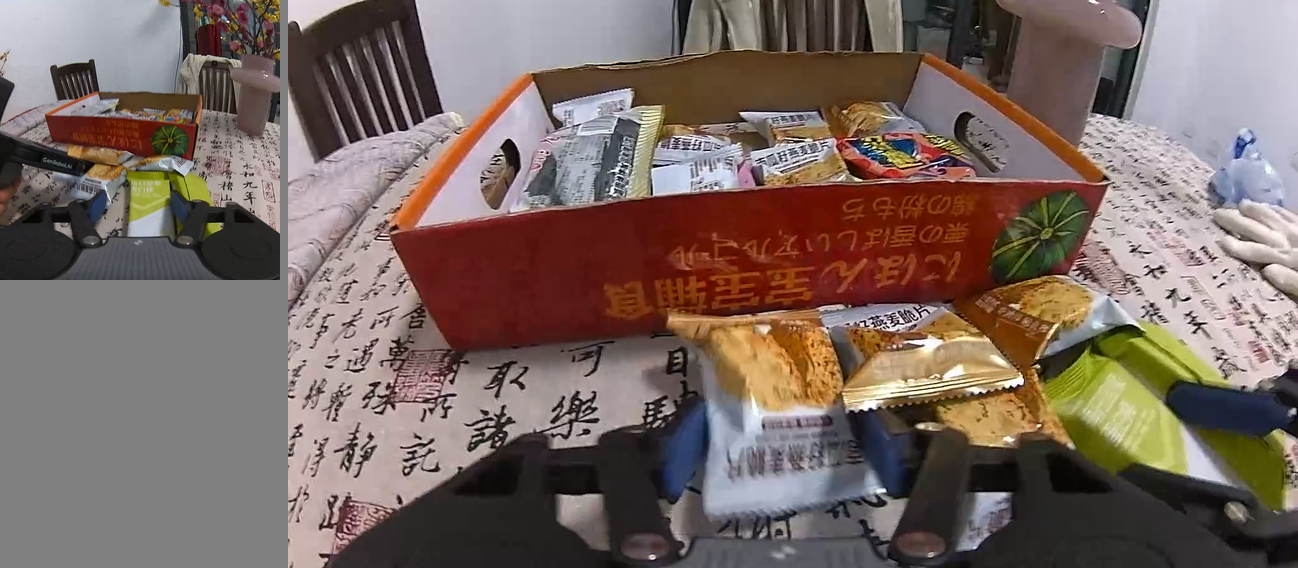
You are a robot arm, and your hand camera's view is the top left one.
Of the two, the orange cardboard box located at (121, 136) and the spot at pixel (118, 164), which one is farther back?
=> The orange cardboard box located at (121, 136) is more distant.
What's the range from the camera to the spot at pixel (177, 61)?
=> I'd say 1588 mm.
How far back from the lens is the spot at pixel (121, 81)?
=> 1616 mm or so.
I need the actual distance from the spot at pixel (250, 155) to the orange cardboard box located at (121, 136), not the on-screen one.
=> About 245 mm, straight-line.
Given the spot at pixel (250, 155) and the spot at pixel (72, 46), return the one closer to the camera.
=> The spot at pixel (250, 155) is nearer.
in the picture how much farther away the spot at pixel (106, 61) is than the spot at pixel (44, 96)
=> Around 495 mm, I think.
